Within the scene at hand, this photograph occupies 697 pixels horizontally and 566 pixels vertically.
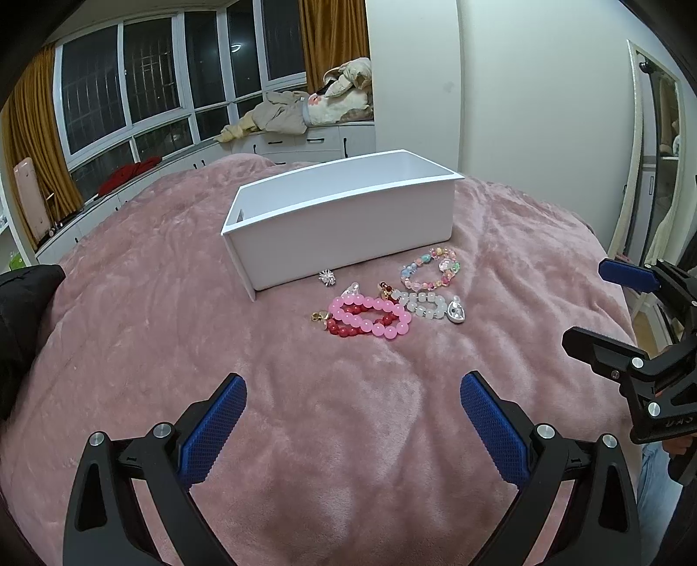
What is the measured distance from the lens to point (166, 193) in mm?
560

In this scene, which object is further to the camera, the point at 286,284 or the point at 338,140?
the point at 338,140

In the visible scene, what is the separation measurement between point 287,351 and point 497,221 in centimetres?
37.1

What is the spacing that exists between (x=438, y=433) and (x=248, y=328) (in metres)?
0.210

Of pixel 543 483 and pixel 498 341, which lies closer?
pixel 543 483

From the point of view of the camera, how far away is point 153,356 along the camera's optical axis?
243 millimetres

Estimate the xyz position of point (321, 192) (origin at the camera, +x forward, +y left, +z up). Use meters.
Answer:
(0.413, 0.048, 0.177)

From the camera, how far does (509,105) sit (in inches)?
29.20

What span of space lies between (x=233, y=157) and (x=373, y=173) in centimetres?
57.0

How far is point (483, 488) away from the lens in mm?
126

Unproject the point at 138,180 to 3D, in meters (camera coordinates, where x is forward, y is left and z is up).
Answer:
(1.238, 1.426, 0.805)

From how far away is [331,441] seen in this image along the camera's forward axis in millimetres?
171

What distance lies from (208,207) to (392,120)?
2.830ft

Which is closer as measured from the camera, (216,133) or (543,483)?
(543,483)

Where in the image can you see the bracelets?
(392, 300)

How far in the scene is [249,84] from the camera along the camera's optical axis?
1.887 metres

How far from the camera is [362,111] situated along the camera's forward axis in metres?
1.236

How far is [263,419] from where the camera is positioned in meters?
0.188
